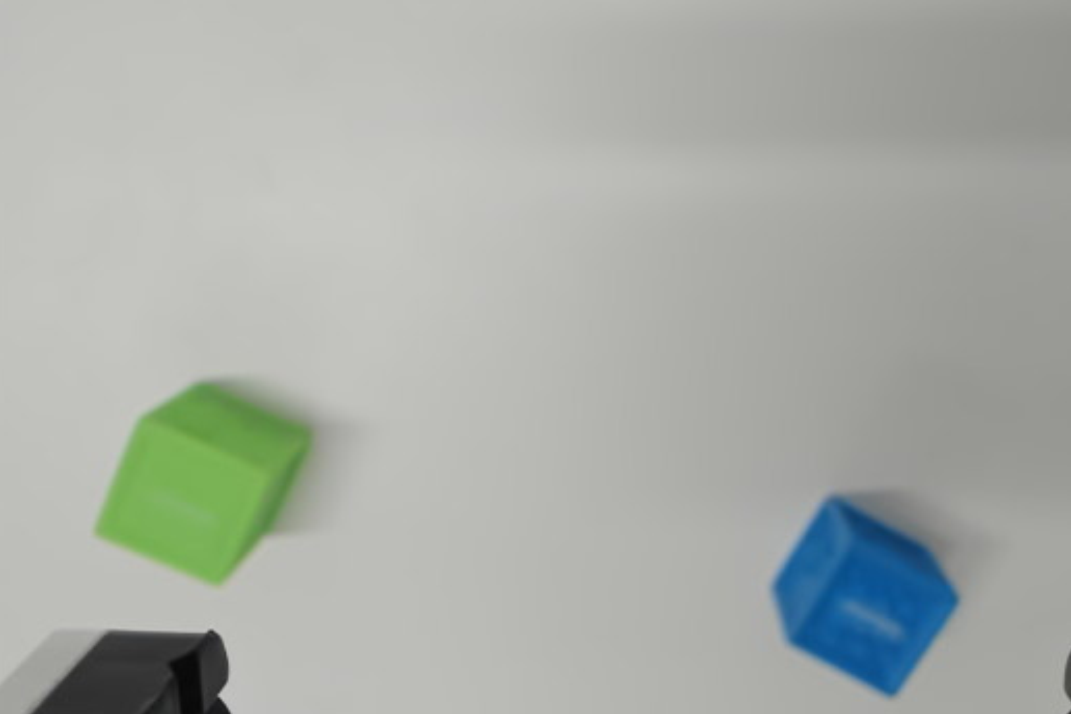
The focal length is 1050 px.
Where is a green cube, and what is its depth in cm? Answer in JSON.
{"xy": [200, 480], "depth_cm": 41.0}
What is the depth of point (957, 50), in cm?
42.9
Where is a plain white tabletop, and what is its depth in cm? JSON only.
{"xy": [652, 200], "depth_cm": 44.3}
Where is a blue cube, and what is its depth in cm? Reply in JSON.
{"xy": [864, 594], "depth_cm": 43.4}
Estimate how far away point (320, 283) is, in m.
0.450
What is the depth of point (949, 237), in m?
0.449
